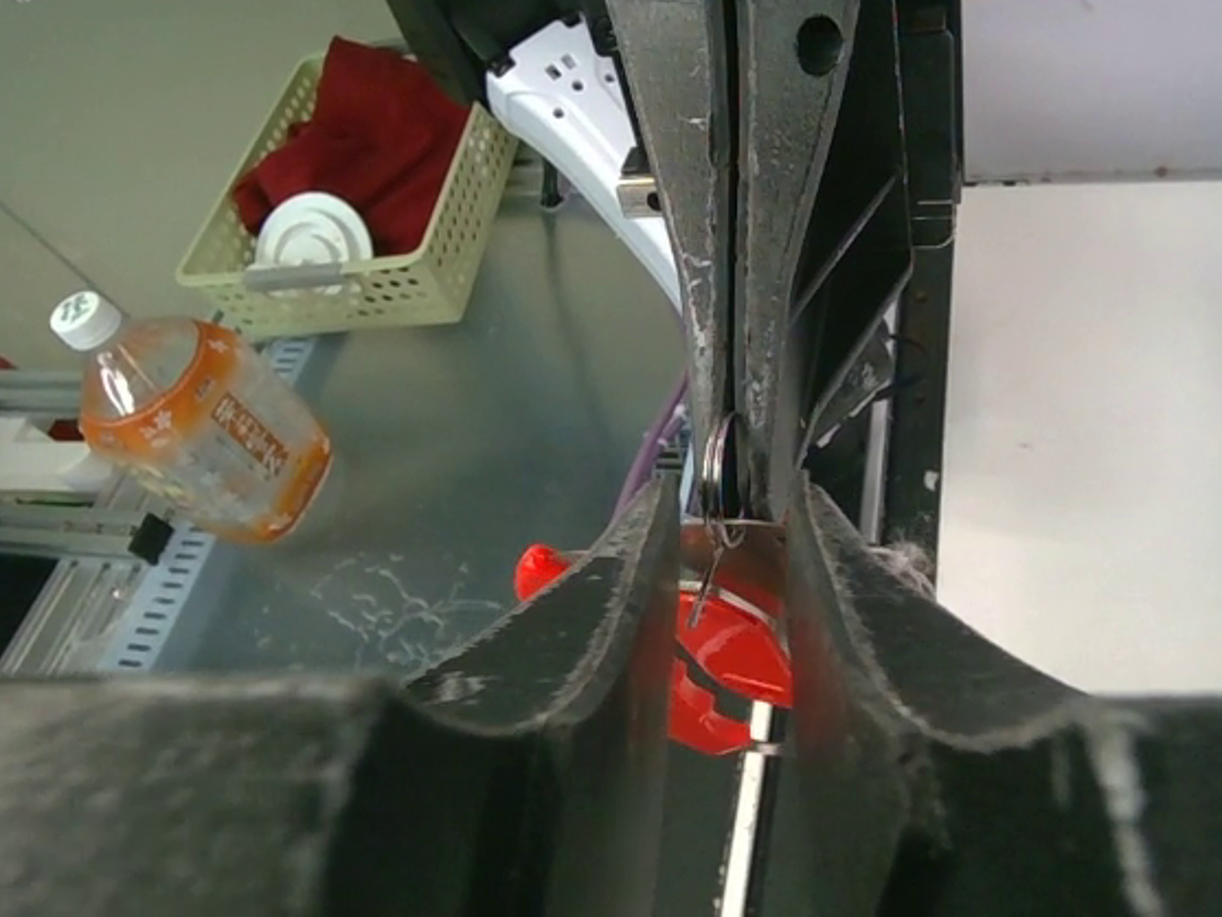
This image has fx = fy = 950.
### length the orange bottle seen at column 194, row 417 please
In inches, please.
7.6 in

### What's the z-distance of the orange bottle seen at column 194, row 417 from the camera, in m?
0.555 m

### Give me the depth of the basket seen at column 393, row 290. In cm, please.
70.7 cm

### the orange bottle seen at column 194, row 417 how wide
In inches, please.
3.9 in

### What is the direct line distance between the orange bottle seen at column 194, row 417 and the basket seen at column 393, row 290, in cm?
18.8 cm

